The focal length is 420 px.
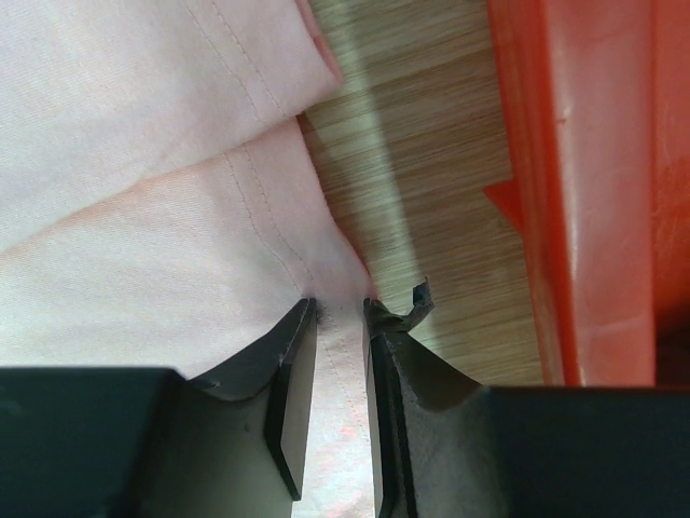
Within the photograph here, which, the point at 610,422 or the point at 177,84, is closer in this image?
the point at 610,422

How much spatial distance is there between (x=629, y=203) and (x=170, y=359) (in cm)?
15.7

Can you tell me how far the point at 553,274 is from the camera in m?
0.063

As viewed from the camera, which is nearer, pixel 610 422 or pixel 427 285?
pixel 610 422

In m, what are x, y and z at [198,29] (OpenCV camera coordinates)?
(-0.041, -0.063, 0.115)

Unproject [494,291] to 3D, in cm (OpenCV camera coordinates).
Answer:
(5.2, 1.2, 14.9)

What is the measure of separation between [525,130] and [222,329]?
5.08 inches

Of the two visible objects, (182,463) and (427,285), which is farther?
(427,285)

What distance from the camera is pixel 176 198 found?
136 millimetres

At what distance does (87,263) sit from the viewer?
0.479ft

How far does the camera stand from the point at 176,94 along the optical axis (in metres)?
0.121

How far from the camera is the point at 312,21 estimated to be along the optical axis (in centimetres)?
11.3

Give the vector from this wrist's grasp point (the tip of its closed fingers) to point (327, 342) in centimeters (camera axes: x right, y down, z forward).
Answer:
(-0.4, 1.3, 0.9)

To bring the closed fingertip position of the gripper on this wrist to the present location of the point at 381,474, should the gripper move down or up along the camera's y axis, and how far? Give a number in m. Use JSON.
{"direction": "down", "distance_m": 0.026}

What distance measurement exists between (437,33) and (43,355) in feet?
0.595

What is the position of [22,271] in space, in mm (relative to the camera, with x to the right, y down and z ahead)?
(-115, 5, 148)

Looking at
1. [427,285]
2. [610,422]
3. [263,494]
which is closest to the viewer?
[610,422]

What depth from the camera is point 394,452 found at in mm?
65

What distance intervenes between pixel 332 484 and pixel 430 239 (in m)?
0.125

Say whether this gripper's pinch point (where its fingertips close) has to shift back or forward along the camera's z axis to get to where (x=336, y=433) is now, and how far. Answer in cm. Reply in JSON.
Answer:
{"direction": "forward", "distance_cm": 2.9}

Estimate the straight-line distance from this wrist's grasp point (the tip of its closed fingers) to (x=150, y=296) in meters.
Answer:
0.068

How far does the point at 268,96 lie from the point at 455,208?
0.067 m

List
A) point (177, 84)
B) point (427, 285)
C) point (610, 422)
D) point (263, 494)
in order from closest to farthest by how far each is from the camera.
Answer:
point (610, 422) < point (263, 494) < point (177, 84) < point (427, 285)

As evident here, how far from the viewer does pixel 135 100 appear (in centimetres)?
12.2

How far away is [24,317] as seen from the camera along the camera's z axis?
0.157 metres

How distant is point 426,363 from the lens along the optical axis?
0.295 feet
